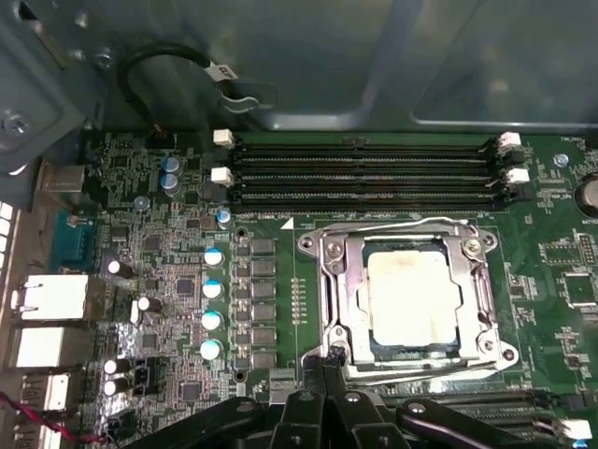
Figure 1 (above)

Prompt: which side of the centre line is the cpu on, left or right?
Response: right

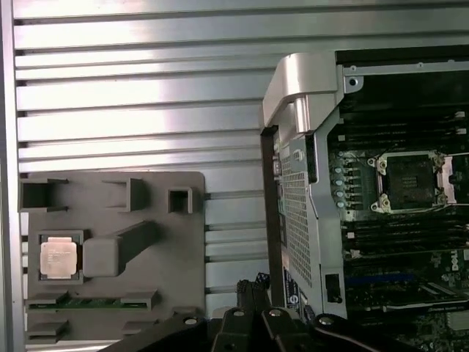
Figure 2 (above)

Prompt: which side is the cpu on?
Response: left

